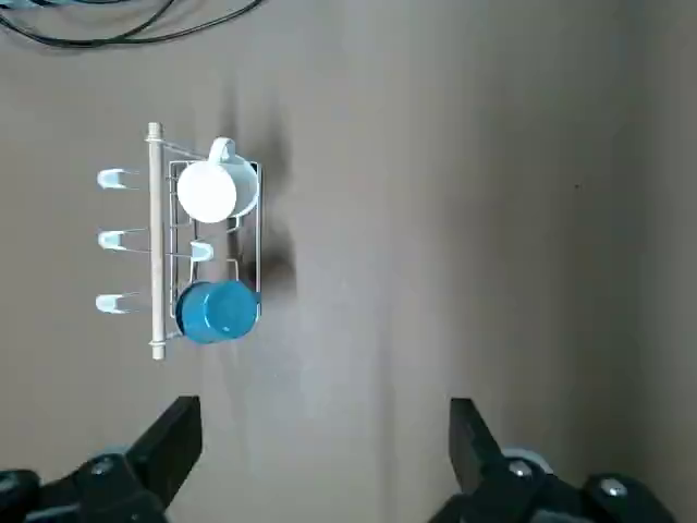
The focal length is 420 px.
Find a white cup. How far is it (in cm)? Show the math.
Position in the image: (216, 187)
Endpoints: (190, 216), (247, 161)
Size in the image = √((247 − 190)² + (216 − 161)²) = 79 px
Actual size ≈ 8.8 cm
Depth = focal length × actual size / size in the image = 420 × 8.8 / 79 = 46.8 cm
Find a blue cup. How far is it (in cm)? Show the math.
Position in the image: (216, 311)
Endpoints: (177, 315), (256, 309)
Size in the image = √((256 − 177)² + (315 − 309)²) = 79 px
Actual size ≈ 9.0 cm
Depth = focal length × actual size / size in the image = 420 × 9.0 / 79 = 47.8 cm
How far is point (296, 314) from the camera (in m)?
0.619
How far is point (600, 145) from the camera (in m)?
0.568
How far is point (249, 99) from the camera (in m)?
0.599
